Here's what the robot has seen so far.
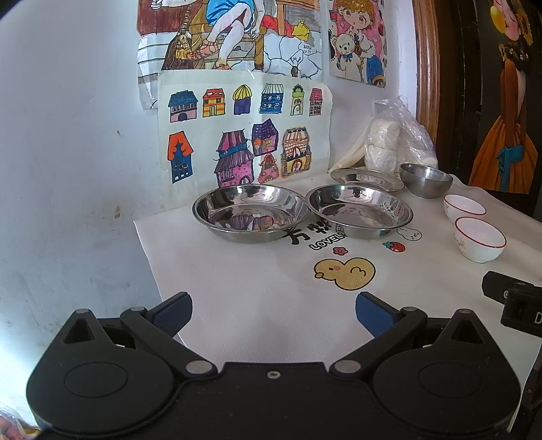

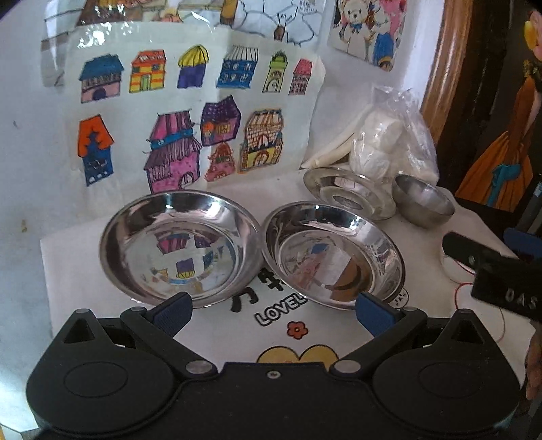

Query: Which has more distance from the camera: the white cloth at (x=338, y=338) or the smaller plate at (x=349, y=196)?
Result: The smaller plate.
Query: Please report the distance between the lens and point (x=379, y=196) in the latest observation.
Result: ~0.414m.
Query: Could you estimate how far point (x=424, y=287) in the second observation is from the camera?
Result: ~0.278m.
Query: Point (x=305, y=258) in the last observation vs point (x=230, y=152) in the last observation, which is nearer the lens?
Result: Point (x=305, y=258) in the last observation.
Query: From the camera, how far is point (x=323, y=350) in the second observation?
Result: ~0.200m.
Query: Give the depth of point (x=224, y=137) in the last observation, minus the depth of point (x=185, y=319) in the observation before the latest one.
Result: 0.208m.
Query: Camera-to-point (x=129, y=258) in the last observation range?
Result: ~0.215m.
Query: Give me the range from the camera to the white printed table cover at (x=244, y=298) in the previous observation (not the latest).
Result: ~0.238m.
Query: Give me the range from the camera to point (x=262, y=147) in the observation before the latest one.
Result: ~0.457m.
